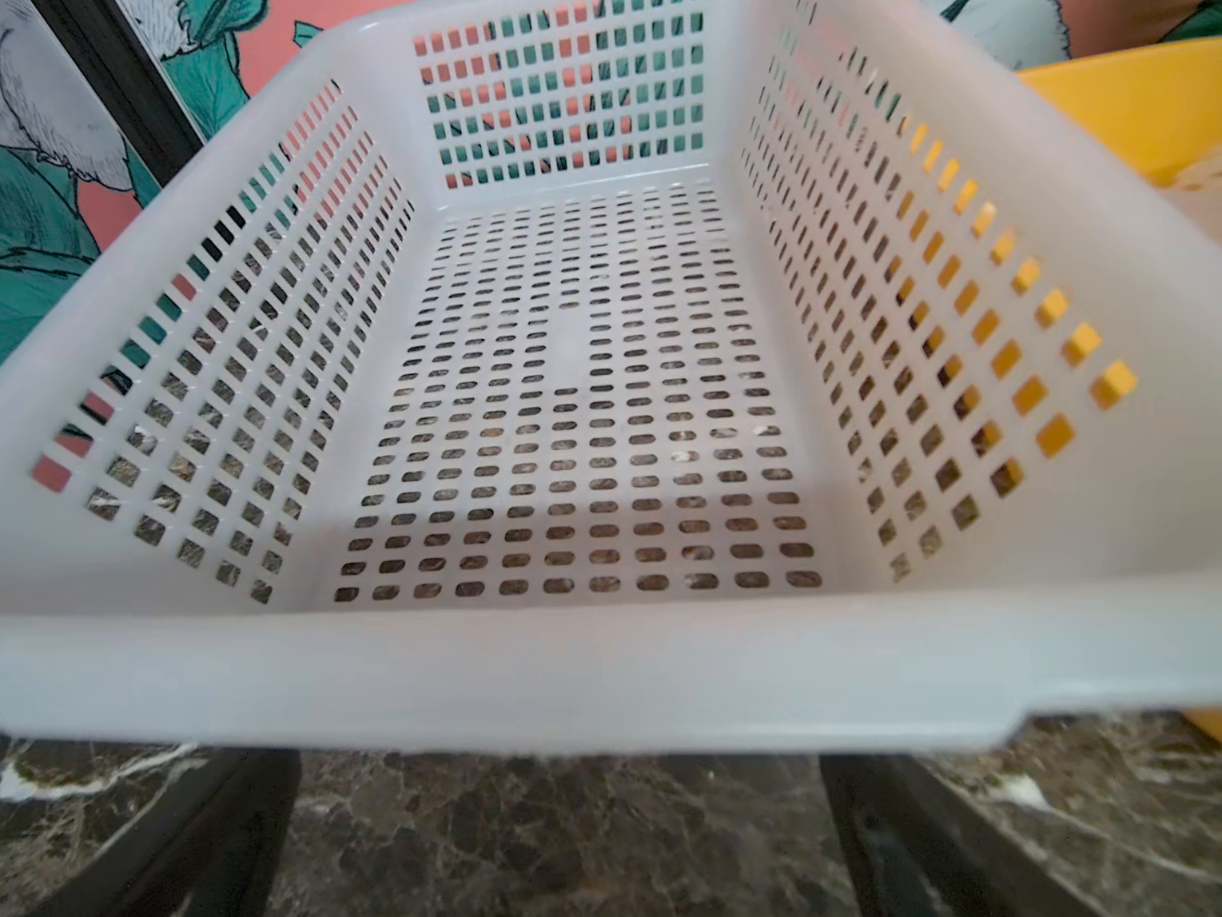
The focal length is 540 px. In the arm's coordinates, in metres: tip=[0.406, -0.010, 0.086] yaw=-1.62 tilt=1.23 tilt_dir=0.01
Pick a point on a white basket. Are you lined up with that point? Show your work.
White basket: at (794, 424)
Where the gripper would land, going straight down: (598, 818)
Error right in the picture ≈ 0.083 m
Error up in the picture ≈ 0.111 m
Picture right, in the arm's axes = (cos(yaw), sin(yaw)) = (cos(-1.62), sin(-1.62)) = (-0.049, -0.999)
Picture up, in the arm's axes = (-sin(yaw), cos(yaw)) = (0.999, -0.049)
Move = error right · picture right + error up · picture up = 0.083 · (-0.049, -0.999) + 0.111 · (0.999, -0.049) = (0.107, -0.088) m
New position = tip + move = (0.406, -0.010) + (0.107, -0.088) = (0.513, -0.098) m
Length of the move = √(0.107² + (-0.088)²) = 0.139 m
Lined up (within 0.02 m)? 0.139 ≥ 0.02, so no
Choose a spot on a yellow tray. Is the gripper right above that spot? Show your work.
Yellow tray: at (1167, 101)
Where the gripper would land, going straight down: (598, 818)
Error right in the picture ≈ 0.253 m
Error up in the picture ≈ 0.212 m
Picture right, in the arm's axes = (cos(yaw), sin(yaw)) = (cos(-1.62), sin(-1.62)) = (-0.049, -0.999)
Picture up, in the arm's axes = (-sin(yaw), cos(yaw)) = (0.999, -0.049)
Move = error right · picture right + error up · picture up = 0.253 · (-0.049, -0.999) + 0.212 · (0.999, -0.049) = (0.199, -0.263) m
New position = tip + move = (0.406, -0.010) + (0.199, -0.263) = (0.605, -0.273) m
Length of the move = √(0.199² + (-0.263)²) = 0.330 m
Lined up (within 0.02 m)? 0.330 ≥ 0.02, so no
